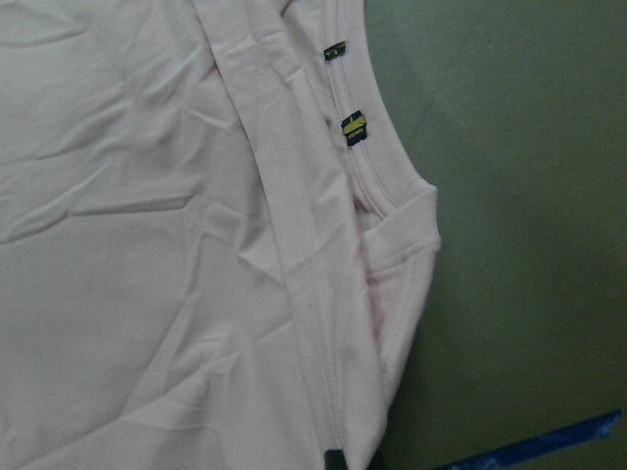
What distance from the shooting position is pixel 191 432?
0.760 ft

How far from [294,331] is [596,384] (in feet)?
0.499

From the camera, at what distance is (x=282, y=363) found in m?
0.224

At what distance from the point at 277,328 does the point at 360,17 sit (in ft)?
0.559

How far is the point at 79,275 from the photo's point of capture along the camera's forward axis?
0.250 meters

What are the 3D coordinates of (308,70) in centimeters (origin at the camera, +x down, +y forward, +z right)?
(-8.7, 24.1, -0.4)

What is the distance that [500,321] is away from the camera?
23.0 centimetres

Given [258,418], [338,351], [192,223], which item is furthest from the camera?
[192,223]

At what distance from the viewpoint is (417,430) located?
232mm

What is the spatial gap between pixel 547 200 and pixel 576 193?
0.015 m

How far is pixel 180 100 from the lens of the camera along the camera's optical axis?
0.249 m

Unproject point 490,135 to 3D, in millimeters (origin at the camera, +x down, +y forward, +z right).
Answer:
(-51, 234, 91)

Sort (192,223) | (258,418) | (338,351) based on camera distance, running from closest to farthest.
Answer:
(338,351)
(258,418)
(192,223)

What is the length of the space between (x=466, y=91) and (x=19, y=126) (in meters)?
0.249

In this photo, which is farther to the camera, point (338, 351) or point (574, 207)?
point (574, 207)

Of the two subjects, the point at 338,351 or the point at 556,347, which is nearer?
the point at 338,351

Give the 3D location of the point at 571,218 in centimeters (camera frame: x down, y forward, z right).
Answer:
(-0.7, 22.8, 13.0)

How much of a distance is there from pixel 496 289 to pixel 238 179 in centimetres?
14.5

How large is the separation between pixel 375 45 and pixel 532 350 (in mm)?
177

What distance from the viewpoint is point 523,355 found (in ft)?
0.749

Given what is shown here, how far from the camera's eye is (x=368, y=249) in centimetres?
20.5

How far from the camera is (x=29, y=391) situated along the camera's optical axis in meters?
0.248
